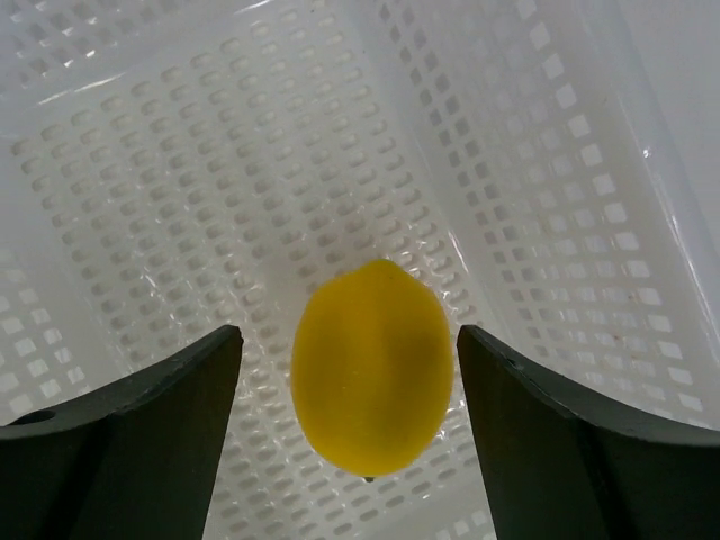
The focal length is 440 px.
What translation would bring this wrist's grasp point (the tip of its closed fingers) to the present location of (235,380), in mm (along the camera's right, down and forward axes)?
(-37, 15, -4)

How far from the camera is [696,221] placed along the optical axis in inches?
9.57

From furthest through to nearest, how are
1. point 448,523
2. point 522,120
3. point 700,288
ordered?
point 448,523 > point 522,120 > point 700,288

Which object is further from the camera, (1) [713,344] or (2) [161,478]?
(1) [713,344]

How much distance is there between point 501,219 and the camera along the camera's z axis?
0.205m

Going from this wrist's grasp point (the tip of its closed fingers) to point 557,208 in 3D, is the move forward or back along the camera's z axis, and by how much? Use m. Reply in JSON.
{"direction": "forward", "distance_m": 0.022}

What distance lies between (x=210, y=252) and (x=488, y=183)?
13.8 cm

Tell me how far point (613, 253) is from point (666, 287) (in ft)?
0.066

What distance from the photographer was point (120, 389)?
0.088 meters

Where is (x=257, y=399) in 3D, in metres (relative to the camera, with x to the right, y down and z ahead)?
(-0.053, 0.065, 0.228)

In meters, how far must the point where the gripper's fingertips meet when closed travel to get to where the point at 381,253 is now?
0.084

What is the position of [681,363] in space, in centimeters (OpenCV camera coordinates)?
(11.1, 3.1, 15.1)

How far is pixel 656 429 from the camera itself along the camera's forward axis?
0.068 m

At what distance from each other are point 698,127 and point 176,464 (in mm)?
293

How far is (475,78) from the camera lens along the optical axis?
17.6 centimetres

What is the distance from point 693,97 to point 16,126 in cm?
34.5

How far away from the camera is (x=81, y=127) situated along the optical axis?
210 millimetres

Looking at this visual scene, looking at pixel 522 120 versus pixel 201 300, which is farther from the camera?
pixel 201 300

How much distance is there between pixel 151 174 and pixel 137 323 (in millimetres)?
74

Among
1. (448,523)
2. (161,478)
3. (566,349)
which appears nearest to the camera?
(161,478)

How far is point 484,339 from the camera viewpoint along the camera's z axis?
127 mm

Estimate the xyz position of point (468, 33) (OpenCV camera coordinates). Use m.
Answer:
(0.042, -0.092, 0.167)

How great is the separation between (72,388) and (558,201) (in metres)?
0.244

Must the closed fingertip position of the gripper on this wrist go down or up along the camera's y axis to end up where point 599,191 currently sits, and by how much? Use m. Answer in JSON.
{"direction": "up", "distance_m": 0.048}

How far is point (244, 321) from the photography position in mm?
224

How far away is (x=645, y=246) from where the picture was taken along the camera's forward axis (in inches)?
5.65

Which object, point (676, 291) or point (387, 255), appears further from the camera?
point (387, 255)
